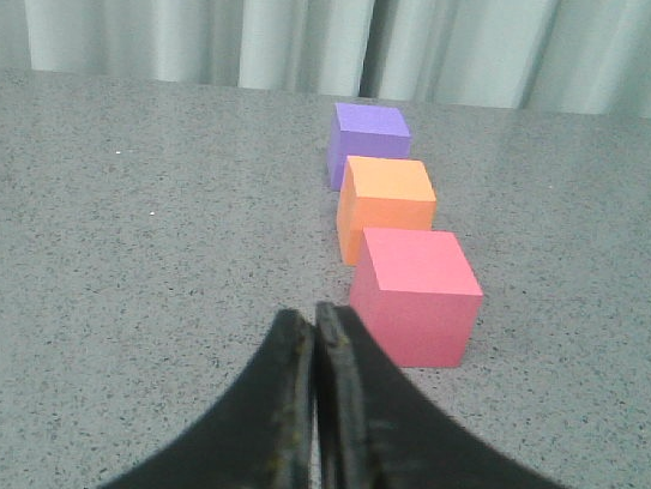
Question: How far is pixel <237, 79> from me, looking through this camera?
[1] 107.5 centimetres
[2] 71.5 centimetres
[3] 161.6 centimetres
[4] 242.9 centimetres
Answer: 2

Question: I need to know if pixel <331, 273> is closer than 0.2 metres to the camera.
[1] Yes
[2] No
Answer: 2

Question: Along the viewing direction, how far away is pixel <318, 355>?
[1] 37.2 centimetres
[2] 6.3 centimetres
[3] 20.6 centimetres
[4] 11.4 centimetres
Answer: 4

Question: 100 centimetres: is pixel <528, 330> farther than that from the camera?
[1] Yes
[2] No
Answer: 2

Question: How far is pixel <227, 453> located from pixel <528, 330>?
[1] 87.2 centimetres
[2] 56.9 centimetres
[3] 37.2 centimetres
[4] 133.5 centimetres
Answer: 3

